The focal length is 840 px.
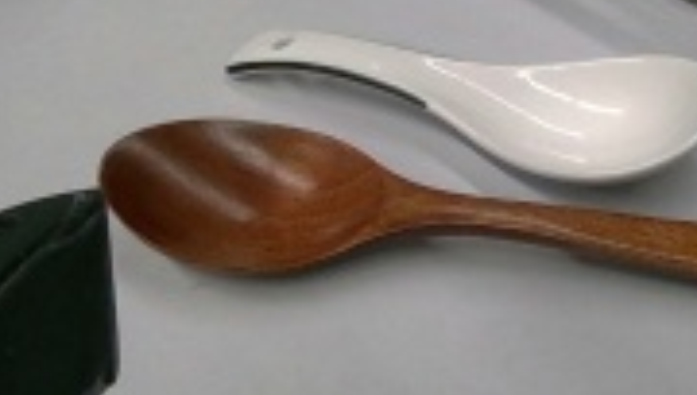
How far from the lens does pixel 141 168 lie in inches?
7.55

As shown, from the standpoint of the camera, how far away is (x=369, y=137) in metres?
0.21

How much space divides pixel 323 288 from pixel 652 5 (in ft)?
0.41

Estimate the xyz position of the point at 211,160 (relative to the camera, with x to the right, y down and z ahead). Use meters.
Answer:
(-0.030, -0.008, 0.192)

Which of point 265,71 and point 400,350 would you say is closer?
point 400,350

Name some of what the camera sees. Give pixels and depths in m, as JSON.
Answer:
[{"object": "white ceramic soup spoon", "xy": [520, 102], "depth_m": 0.194}, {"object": "brown wooden spoon", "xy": [385, 203], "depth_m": 0.180}]

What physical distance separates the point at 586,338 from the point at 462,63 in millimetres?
76

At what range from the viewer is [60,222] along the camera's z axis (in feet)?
0.26

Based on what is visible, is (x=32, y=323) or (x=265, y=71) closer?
(x=32, y=323)

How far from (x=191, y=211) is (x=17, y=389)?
11.5cm

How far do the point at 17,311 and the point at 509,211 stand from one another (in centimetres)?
11.8

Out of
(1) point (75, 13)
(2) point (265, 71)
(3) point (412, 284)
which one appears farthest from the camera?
(1) point (75, 13)

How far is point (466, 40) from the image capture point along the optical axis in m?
0.23

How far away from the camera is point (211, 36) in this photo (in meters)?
0.26

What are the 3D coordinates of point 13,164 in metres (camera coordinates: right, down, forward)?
(-0.087, -0.009, 0.230)

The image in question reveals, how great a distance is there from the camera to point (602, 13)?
23.0 cm

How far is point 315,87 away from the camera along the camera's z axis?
229 mm

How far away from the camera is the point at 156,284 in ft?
0.63
